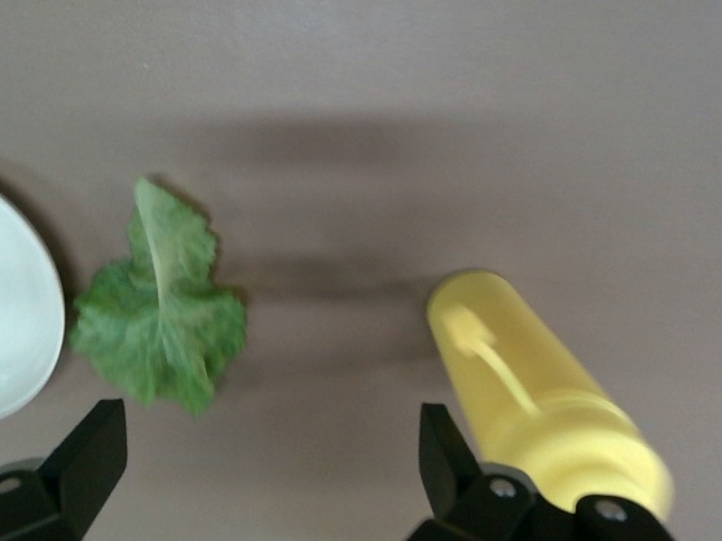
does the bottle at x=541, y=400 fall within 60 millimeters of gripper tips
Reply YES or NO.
NO
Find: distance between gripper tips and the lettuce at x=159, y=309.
19.5 centimeters from the fingertips.
